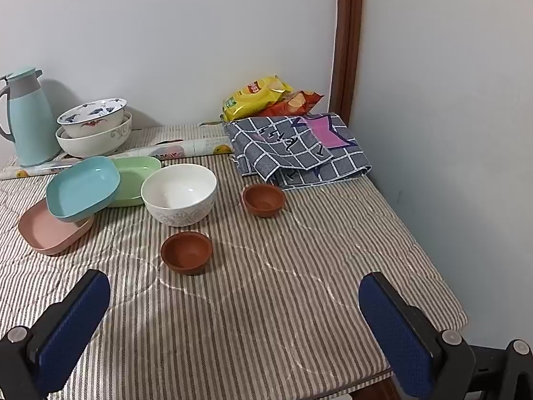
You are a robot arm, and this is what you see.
**Teleop here, how wide is the small brown bowl near 187,251 so I can set the jaws? Don't use digits.**
seven centimetres

**Which is further off, the striped table cover or the white bowl near 180,193?**
the white bowl

**For this image, determine the depth of the small brown bowl near 187,251. Don't use digits.**
forty-one centimetres

